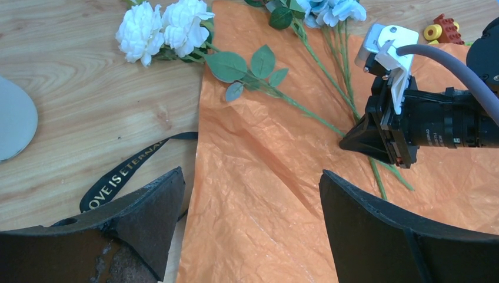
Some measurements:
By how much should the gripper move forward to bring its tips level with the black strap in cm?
5.2
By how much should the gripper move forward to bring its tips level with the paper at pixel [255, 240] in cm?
2.4
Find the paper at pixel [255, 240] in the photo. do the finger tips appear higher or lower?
higher
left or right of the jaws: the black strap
left
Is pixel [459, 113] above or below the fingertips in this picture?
above
